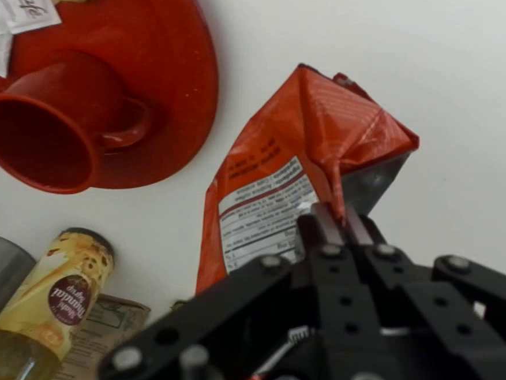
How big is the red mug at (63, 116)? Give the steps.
True span ~ 11.6 cm
Edge pixels: (6, 171), (113, 71)
Apparent span = sqrt((113 - 6)**2 + (171 - 71)**2) = 146 px
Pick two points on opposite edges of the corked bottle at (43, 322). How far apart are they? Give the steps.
True span ~ 7.3 cm
Edge pixels: (9, 302), (71, 339)
Apparent span = sqrt((71 - 9)**2 + (339 - 302)**2) = 72 px
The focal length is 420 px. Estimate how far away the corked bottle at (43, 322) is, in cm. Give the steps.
Distance from the camera = focal length * true span / apparent span = 420 * 7.3 / 72 = 42.6 cm
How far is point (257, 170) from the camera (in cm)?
18.4
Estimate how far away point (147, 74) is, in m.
0.341
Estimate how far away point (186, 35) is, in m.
0.302
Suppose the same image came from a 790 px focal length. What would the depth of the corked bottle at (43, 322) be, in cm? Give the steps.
Distance from the camera = focal length * true span / apparent span = 790 * 7.3 / 72 = 80.1 cm
